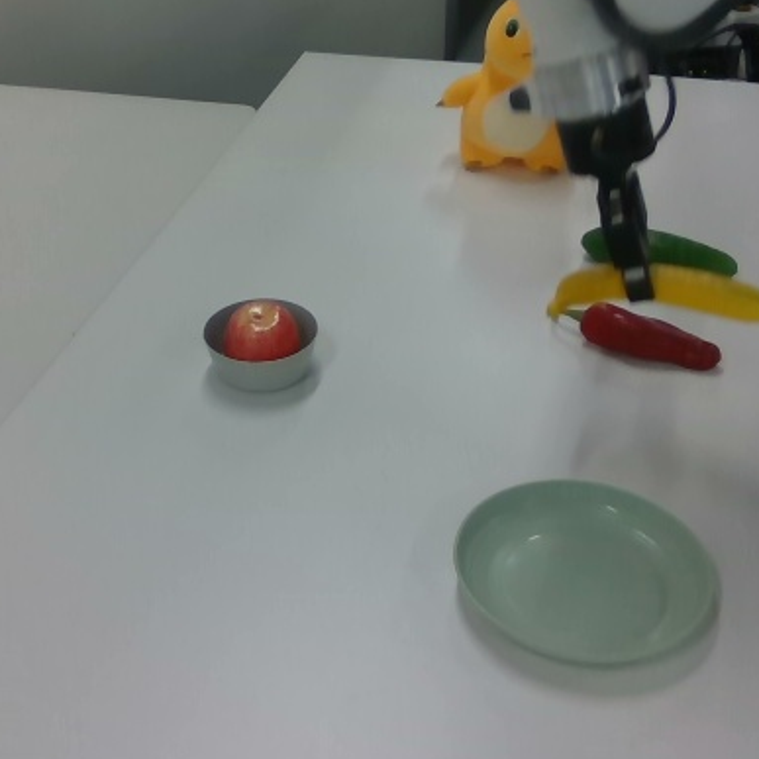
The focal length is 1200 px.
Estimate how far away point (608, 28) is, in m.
0.88
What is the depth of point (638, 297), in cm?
105.3
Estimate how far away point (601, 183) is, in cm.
100.6
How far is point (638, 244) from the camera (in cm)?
100.2
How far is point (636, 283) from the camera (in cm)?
104.7
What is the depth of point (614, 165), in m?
1.00
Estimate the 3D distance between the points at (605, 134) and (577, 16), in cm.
10.0
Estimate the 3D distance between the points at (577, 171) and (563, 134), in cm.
3.4
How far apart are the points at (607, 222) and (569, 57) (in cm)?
13.8
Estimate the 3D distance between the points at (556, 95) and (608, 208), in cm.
10.7
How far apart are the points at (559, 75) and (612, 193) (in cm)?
11.1
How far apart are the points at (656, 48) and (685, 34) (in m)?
0.03
